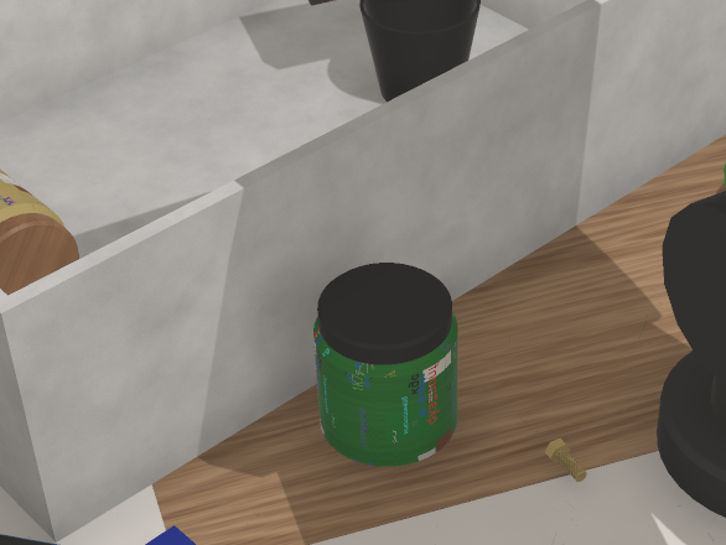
Estimate, in the real 3D scene, the distance from the cup seen at 419,13 to the jar seen at 387,364. Answer in centimeters. Roughly is fine. Just the number.

45

checking depth order, the cup seen at 419,13 or the spot at pixel 471,211 nearer the camera?

spot at pixel 471,211

I want to know how far the jar seen at 387,364 is from the camera. Answer in centimeters. Roughly is fine. Just the number.

89

